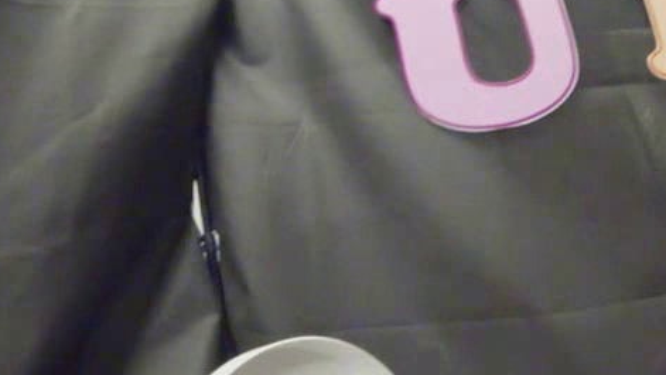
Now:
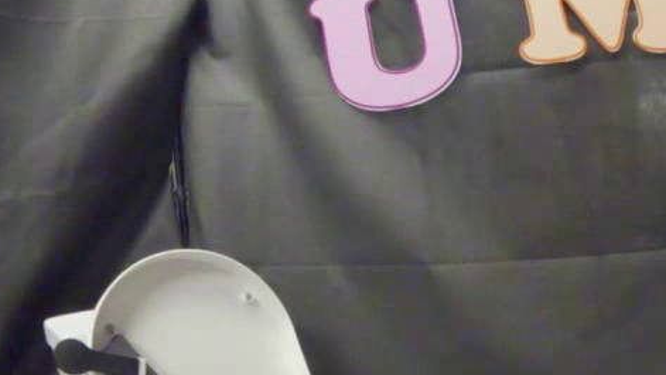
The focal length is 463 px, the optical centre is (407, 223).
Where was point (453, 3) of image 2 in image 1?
[564, 5]
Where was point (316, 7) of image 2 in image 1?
[384, 3]
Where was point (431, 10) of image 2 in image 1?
[539, 12]
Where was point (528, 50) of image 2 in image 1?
[656, 63]
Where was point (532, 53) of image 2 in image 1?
[660, 66]
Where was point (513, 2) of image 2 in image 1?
[632, 8]
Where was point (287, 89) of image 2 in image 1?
[352, 103]
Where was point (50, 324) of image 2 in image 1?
out of view
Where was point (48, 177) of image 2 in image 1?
[38, 222]
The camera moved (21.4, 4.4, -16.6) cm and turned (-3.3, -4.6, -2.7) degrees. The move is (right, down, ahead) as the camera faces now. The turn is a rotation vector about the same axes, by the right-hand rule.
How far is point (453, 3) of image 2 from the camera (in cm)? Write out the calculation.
Match in image 1: (564, 5)
Lens distortion: too large to triangulate
Depth by eye ≈ 71.9 cm
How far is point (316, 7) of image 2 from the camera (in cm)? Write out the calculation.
Match in image 1: (384, 3)
Lens distortion: too large to triangulate
Depth by eye ≈ 81.1 cm
